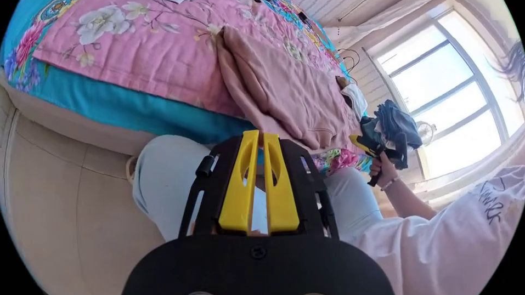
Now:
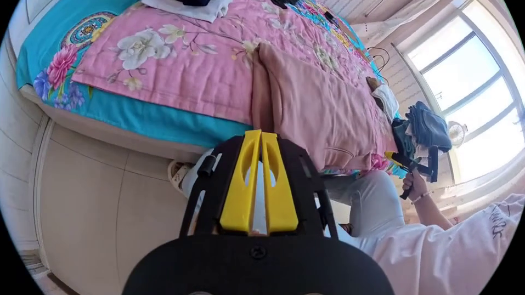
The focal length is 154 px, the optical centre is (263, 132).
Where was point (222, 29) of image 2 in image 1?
[188, 11]
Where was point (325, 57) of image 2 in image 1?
[295, 51]
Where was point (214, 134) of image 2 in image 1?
[165, 117]
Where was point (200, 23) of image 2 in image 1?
[166, 3]
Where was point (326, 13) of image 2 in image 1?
[300, 14]
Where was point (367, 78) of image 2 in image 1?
[337, 76]
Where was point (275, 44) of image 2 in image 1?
[243, 31]
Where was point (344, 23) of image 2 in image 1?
[317, 25]
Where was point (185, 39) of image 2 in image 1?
[147, 16]
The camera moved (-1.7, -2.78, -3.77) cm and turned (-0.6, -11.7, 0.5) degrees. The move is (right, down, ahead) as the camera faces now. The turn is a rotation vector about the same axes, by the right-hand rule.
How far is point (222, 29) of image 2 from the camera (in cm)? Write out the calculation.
In image 1: (188, 11)
Lens distortion: too large to triangulate
Depth by eye: about 35.2 cm
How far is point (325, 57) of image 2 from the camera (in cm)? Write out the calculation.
In image 1: (295, 51)
Lens distortion: too large to triangulate
Depth by eye: about 62.2 cm
